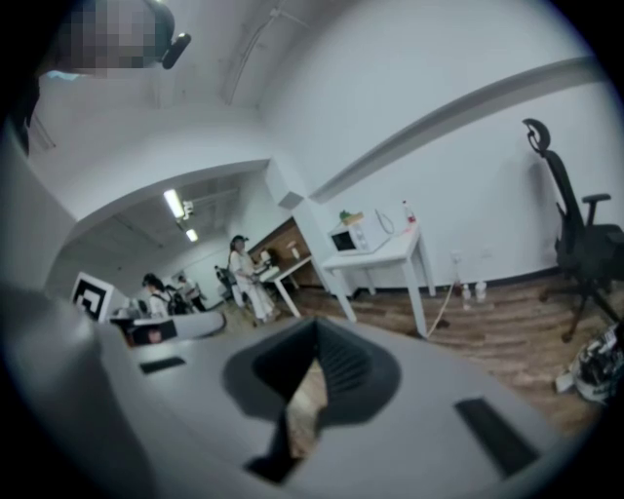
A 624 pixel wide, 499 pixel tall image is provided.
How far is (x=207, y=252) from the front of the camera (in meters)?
4.766

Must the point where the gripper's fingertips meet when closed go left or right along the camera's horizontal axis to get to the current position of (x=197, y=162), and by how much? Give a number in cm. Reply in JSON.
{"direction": "left", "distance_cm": 123.4}

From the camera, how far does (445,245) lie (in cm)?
100.6

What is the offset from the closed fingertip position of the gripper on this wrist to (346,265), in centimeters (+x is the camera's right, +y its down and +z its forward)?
(22.3, 9.9, 101.0)

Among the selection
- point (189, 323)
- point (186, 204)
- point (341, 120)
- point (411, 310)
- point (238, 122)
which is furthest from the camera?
point (186, 204)

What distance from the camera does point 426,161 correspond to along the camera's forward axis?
2.816 ft

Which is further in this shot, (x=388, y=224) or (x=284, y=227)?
(x=284, y=227)

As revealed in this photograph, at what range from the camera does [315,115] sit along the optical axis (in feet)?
3.793

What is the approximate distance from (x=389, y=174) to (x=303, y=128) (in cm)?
101.2

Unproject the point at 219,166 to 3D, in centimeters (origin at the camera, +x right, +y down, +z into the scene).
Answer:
(-105.2, -85.1, 129.1)

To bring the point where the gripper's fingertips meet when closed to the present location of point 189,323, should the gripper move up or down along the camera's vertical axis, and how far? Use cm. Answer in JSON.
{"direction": "down", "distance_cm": 2.6}

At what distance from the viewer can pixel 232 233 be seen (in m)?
5.049

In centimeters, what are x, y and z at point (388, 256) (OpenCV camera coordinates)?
(41.5, 6.5, 82.7)

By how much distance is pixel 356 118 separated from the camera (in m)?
0.942

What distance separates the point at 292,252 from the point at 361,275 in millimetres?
1397

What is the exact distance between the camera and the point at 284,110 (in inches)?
53.39

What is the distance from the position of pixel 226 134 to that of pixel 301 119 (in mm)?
928

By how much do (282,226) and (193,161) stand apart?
162.7cm

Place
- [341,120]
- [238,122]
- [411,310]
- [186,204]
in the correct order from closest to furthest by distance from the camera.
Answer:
[341,120]
[411,310]
[238,122]
[186,204]

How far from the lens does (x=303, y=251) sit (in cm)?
246.0

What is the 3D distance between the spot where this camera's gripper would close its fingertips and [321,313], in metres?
1.968

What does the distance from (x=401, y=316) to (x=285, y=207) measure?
5.991 ft

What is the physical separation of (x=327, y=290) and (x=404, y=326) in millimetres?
1440

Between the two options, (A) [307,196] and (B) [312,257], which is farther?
(B) [312,257]

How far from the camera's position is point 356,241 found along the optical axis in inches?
40.54

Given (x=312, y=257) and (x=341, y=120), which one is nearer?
(x=341, y=120)

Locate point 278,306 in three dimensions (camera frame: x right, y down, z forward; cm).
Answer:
(-78.5, 118.9, 271.3)
